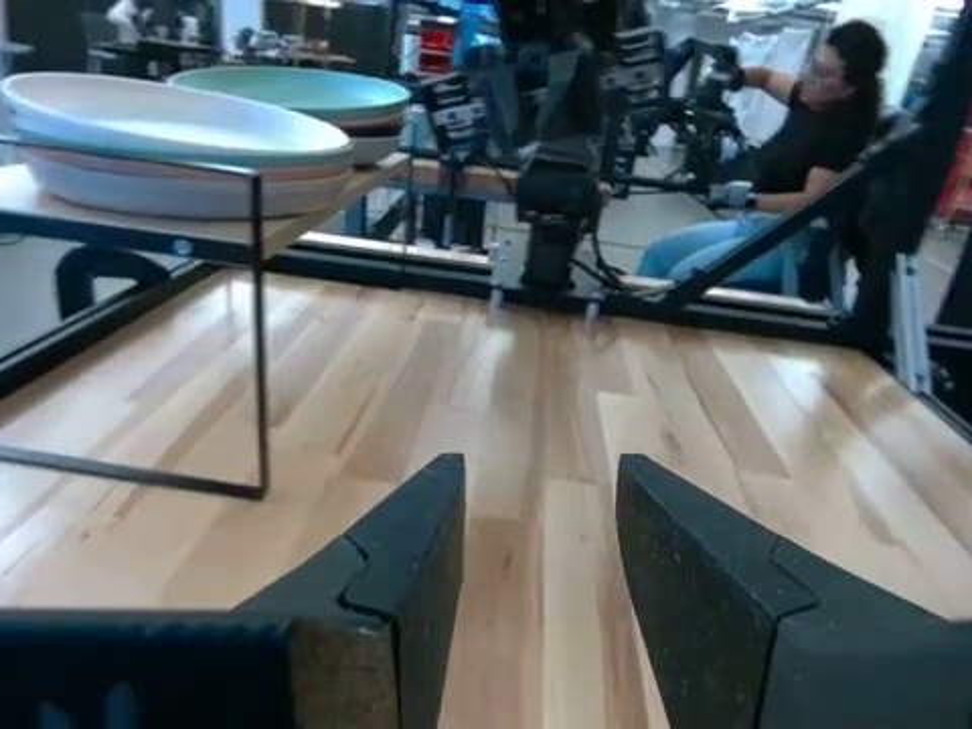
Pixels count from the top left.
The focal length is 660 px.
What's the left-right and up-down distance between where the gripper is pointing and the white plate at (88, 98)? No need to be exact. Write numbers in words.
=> Left by ten inches, up by three inches.
